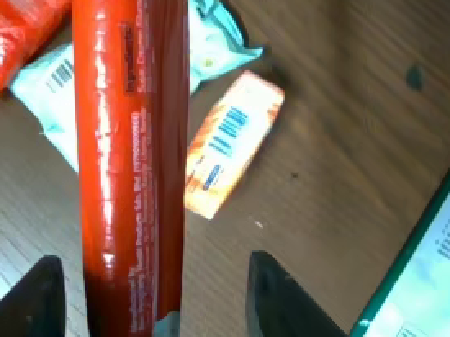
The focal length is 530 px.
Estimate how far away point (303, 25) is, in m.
0.328
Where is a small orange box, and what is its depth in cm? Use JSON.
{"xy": [243, 115], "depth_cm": 26.6}
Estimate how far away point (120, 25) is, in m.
0.081
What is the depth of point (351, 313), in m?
0.298
